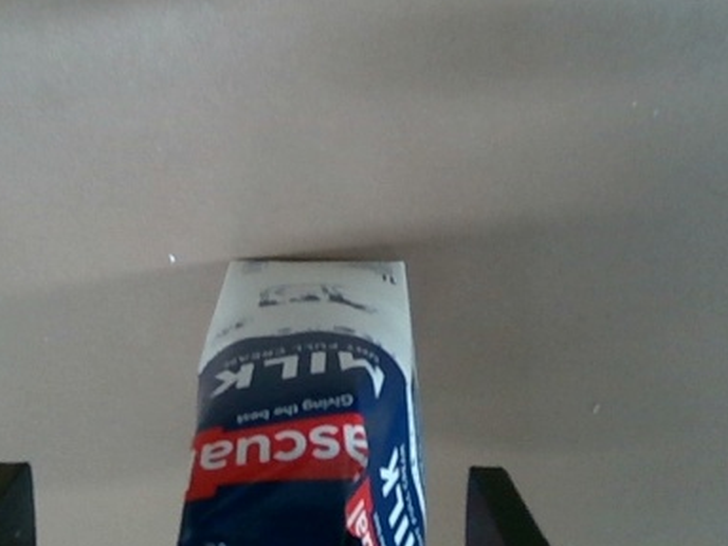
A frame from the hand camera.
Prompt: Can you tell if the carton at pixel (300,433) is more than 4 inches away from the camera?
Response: Yes.

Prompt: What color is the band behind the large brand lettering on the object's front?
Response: The band behind the brand lettering is red.

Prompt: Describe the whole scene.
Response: A milk carton in white, dark blue and red appears upside down at the bottom of the view, against a plain greyish-brown surface. Dark gripper fingertips show at the lower edge on either side of it. A few tiny pale specks are scattered on the surface.

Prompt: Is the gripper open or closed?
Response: The gripper is open, with its fingertips spread apart.

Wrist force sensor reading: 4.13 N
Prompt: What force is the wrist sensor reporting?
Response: The wrist sensor is reporting 4.13 N.

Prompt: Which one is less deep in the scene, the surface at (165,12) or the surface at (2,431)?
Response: surface at (165,12)

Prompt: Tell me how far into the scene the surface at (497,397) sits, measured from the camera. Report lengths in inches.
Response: 13.3

